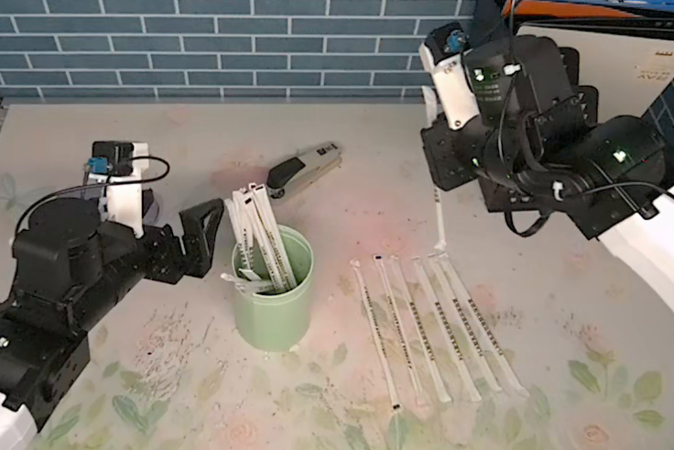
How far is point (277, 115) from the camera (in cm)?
124.1
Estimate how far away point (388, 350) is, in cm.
93.3
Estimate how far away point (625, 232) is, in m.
0.466
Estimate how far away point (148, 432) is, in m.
0.864
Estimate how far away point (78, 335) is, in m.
0.555
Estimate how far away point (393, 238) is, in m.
1.054
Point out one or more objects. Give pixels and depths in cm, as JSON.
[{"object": "blue folder", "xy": [634, 1], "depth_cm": 96.9}, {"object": "green cylindrical cup", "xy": [277, 320], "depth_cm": 87.4}]
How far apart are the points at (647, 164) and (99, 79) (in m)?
0.984
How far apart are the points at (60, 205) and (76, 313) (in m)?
0.094
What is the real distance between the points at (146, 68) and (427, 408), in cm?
74.0
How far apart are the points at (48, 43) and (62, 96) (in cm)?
12.4
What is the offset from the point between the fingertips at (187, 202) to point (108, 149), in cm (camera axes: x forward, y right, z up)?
-12.4, -5.4, 5.5
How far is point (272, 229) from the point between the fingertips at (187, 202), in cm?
16.3
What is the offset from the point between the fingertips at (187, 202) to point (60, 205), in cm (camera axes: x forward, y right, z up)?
-17.7, -8.0, 0.7
